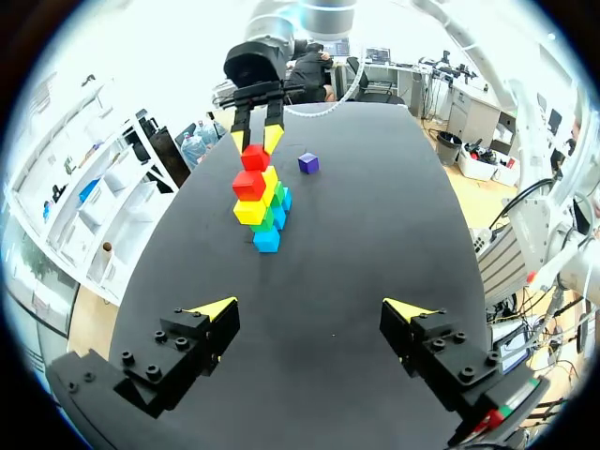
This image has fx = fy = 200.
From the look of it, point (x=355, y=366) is 190mm from the camera.
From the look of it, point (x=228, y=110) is 1373mm from the camera.
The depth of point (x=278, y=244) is 308mm.
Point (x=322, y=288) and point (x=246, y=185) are 167mm apart.
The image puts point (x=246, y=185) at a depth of 227mm.
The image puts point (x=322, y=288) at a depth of 259mm.
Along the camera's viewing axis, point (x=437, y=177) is 358mm out.
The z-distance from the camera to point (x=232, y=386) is 184mm.
